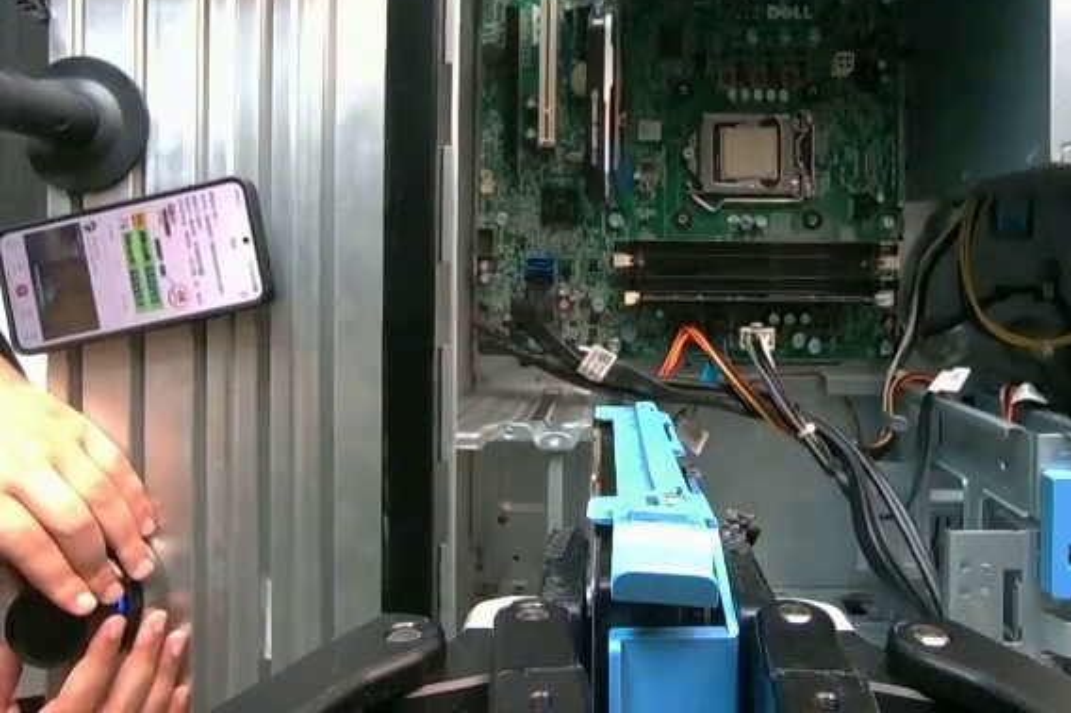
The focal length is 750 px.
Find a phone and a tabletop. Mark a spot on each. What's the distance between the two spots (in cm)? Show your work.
Phone: at (134, 263), depth ~ 44.5 cm
Tabletop: at (321, 412), depth ~ 45.2 cm
Difference in the image plane ~ 14.3 cm
Depth difference = 45.2 - 44.5 = 0.7 cm
Distance = sqrt(difference in the image plane**2 + depth difference**2) = sqrt(14.3**2 + 0.7**2) = 14.3 cm
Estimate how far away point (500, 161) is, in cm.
43.5
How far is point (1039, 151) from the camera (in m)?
0.296
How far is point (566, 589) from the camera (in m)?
0.123
